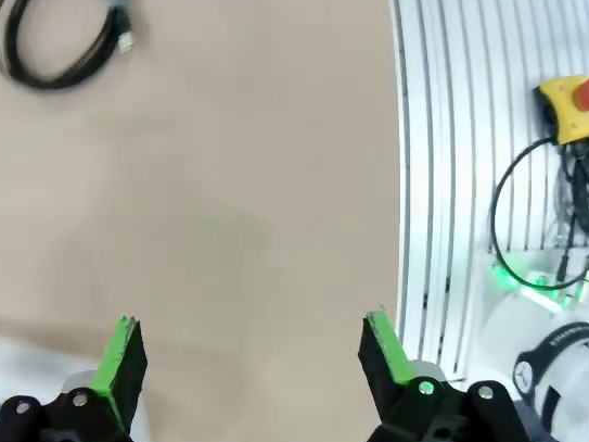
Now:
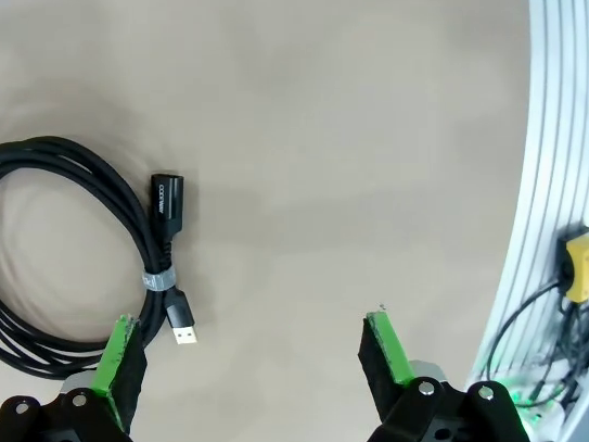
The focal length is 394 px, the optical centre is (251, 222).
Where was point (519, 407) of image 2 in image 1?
[543, 291]
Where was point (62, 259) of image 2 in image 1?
[66, 20]
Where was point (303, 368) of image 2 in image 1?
[219, 83]
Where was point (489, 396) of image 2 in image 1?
on the gripper
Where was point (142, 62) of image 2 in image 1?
out of view
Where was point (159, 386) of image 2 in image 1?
[112, 109]
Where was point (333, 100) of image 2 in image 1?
out of view
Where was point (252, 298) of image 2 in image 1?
[177, 24]
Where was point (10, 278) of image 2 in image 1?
[33, 43]
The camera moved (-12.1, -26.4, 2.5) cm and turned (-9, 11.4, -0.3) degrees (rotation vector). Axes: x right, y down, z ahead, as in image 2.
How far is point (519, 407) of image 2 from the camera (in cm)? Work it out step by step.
In image 1: (543, 291)
Lens distortion: too large to triangulate
Depth by eye ≈ 45.8 cm
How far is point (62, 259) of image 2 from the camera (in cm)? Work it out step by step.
In image 1: (66, 20)
Lens distortion: too large to triangulate
Depth by eye ≈ 21.8 cm
